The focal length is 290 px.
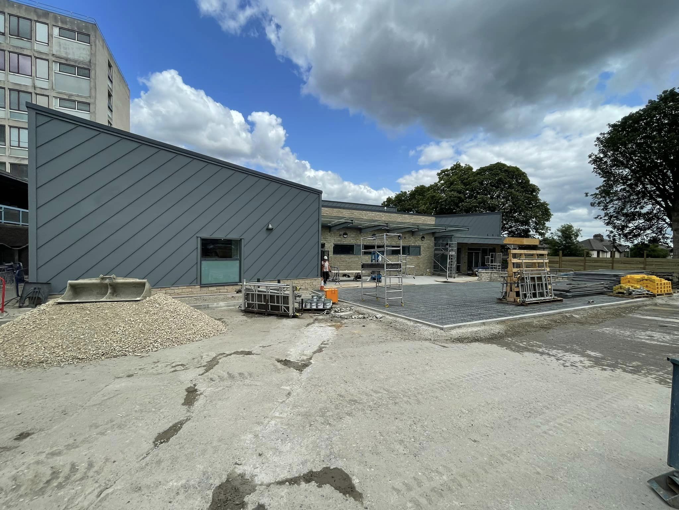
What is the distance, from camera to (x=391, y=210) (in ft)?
97.6

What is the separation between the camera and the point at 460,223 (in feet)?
97.2

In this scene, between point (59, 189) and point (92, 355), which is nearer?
point (92, 355)

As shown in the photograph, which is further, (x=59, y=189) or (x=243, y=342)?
(x=59, y=189)

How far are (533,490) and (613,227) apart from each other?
40.8 m

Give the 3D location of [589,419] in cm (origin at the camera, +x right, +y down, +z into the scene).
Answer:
(288, 189, 337)

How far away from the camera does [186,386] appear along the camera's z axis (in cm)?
414

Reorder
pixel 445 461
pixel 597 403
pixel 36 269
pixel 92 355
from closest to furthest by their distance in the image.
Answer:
pixel 445 461 → pixel 597 403 → pixel 92 355 → pixel 36 269

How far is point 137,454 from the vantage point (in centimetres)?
267

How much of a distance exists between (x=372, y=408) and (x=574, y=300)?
1349 centimetres

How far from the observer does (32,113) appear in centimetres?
816

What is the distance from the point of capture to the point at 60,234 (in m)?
8.49

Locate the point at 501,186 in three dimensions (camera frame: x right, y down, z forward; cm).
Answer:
(1999, -843, 3625)

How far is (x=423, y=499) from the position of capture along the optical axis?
220cm

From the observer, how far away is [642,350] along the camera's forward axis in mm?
6180

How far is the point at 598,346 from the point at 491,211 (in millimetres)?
33319

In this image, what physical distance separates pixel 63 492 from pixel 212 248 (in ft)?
32.2

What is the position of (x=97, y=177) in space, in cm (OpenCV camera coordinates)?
(-747, -238, 904)

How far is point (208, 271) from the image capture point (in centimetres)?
1130

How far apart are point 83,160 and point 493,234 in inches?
1278

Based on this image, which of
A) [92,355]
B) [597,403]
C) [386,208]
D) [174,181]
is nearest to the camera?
[597,403]

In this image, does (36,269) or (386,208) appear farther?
(386,208)

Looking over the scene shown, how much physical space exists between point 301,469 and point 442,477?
1176 mm
